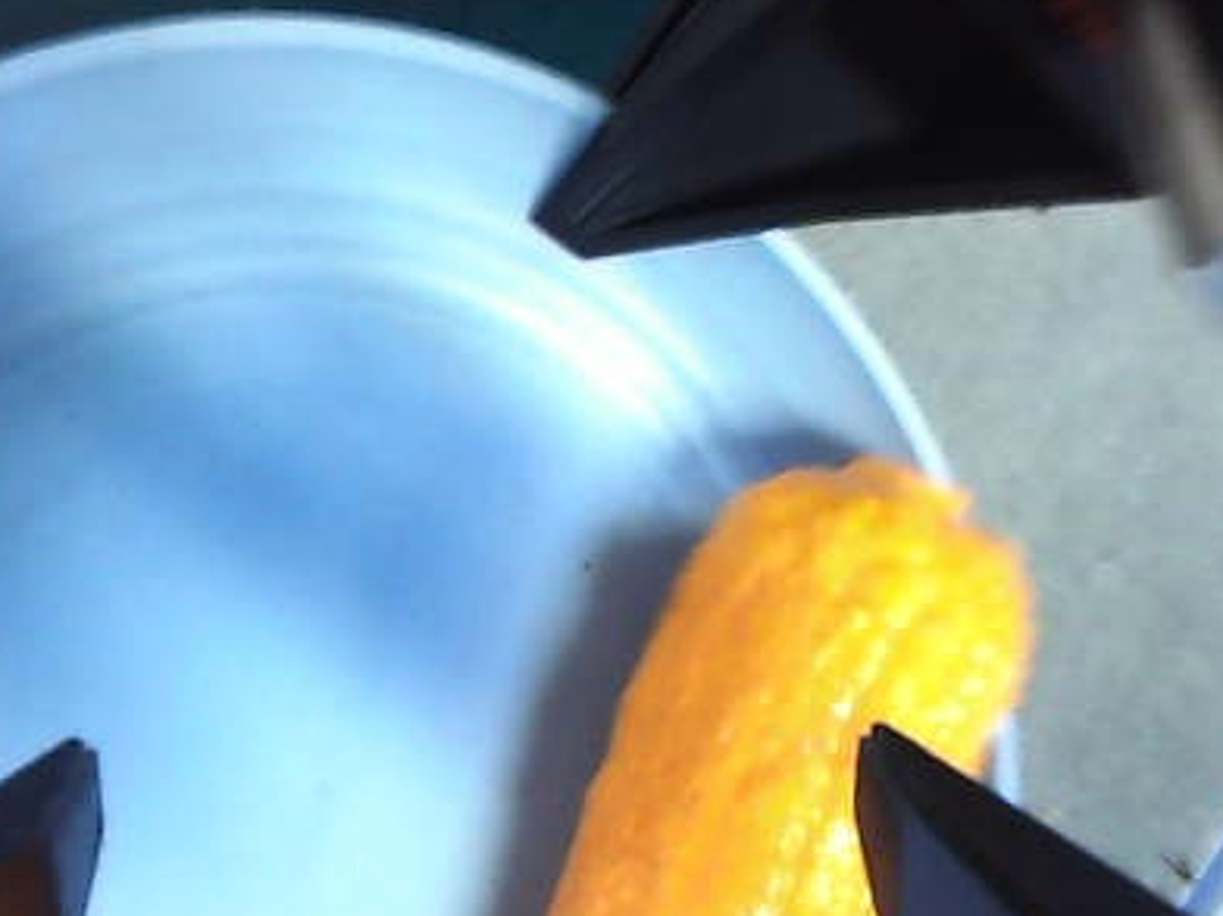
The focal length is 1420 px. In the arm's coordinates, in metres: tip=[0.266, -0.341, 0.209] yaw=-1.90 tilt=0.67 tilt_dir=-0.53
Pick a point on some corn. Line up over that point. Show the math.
Corn: at (742, 867)
Spot straight below the gripper: (387, 813)
Gap right in the image ≈ 0.048 m
Gap up in the image ≈ -0.008 m
Image right, in the arm's axes = (cos(yaw), sin(yaw)) = (cos(-1.90), sin(-1.90)) = (-0.323, -0.946)
Image up, in the arm's axes = (-sin(yaw), cos(yaw)) = (0.946, -0.323)
Move = gap right × image right + gap up × image up = 0.048 × (-0.323, -0.946) + (-0.008) × (0.946, -0.323) = (-0.023, -0.043) m
New position = tip + move = (0.266, -0.341) + (-0.023, -0.043) = (0.243, -0.384) m
Length of the move = √((-0.023)² + (-0.043)²) = 0.049 m
Already lined up (within 0.02 m)? 0.049 ≥ 0.02, so no
